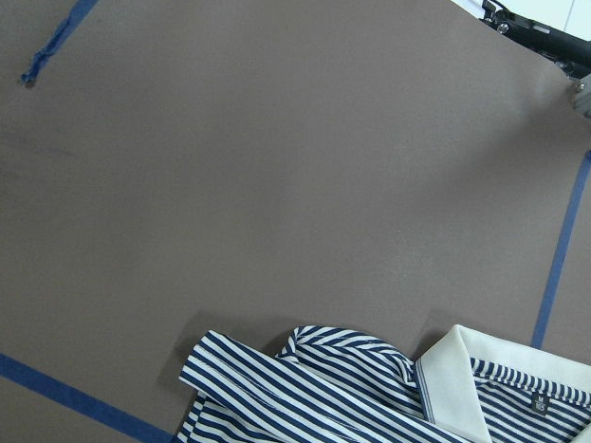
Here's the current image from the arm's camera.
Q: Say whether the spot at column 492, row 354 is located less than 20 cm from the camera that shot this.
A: no
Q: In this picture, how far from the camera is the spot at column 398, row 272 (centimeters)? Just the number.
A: 31.2
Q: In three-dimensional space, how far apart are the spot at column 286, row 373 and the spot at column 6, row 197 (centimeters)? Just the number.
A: 19.5
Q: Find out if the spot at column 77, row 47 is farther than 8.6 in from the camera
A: yes
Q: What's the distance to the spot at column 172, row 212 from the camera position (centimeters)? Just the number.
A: 28.0
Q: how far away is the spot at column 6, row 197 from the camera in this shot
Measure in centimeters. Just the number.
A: 25.6
